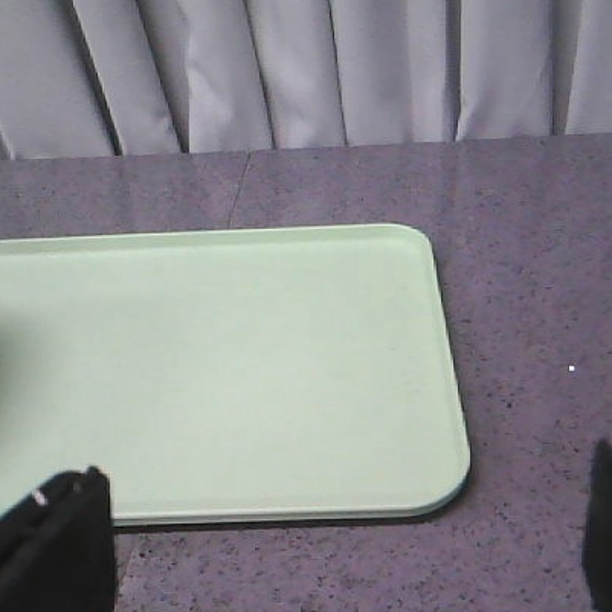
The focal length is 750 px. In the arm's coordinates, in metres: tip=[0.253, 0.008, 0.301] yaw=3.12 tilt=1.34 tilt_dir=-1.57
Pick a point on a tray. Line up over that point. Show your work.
Tray: at (248, 373)
Where the gripper would land: below the image
Gap right in the image ≈ -0.070 m
Gap up in the image ≈ 0.267 m
Image right, in the arm's axes = (cos(yaw), sin(yaw)) = (cos(3.12), sin(3.12)) = (-1.000, 0.022)
Image up, in the arm's axes = (-sin(yaw), cos(yaw)) = (-0.022, -1.000)
Move = gap right × image right + gap up × image up = -0.070 × (-1.000, 0.022) + 0.267 × (-0.022, -1.000) = (0.064, -0.269) m
New position = tip + move = (0.253, 0.008) + (0.064, -0.269) = (0.317, -0.261) m
Length of the move = √(0.064² + (-0.269)²) = 0.277 m
Lined up to begin with (within 0.02 m)? 0.277 ≥ 0.02, so no
